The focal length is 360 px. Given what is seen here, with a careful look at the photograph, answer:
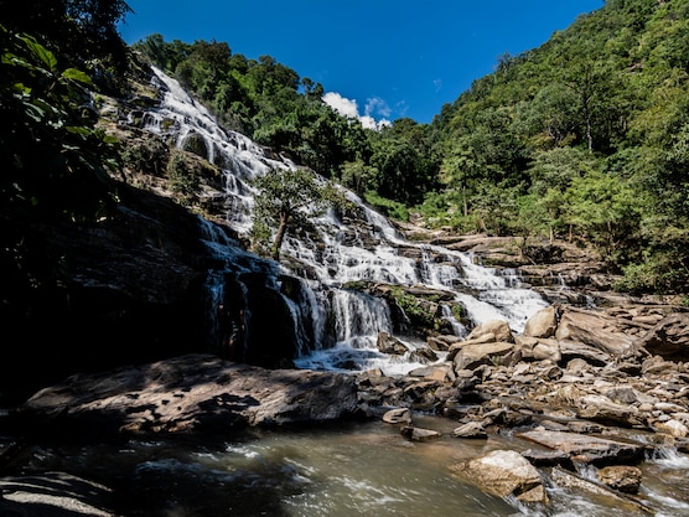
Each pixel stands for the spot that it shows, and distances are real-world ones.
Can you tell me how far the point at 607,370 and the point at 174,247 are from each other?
15827 mm

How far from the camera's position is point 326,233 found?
29015 mm

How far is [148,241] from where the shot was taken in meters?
13.1

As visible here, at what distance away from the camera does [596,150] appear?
4453 cm

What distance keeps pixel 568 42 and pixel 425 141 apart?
39923 millimetres

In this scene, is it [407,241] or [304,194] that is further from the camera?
[407,241]

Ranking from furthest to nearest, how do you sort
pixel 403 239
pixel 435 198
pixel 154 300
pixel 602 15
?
pixel 602 15
pixel 435 198
pixel 403 239
pixel 154 300

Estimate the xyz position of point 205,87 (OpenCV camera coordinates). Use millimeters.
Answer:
(-21186, -25998, 54831)

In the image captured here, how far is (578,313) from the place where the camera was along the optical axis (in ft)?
49.8

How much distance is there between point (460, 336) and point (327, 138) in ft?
133

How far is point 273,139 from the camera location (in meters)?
46.2

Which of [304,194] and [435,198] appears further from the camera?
[435,198]

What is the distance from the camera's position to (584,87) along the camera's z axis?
148 feet

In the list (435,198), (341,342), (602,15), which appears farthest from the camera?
(602,15)

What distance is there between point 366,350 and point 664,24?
2999 inches

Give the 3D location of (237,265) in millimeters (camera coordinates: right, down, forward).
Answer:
(-4718, 321, 15882)

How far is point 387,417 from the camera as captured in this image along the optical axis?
717 centimetres

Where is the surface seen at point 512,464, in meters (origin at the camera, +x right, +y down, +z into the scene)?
(2.14, 2.63, 4.61)

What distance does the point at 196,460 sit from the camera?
4.83 m

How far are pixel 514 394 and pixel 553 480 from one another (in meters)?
5.04

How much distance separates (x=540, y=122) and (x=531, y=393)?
168ft

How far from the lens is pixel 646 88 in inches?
1713

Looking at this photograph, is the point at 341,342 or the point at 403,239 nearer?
the point at 341,342
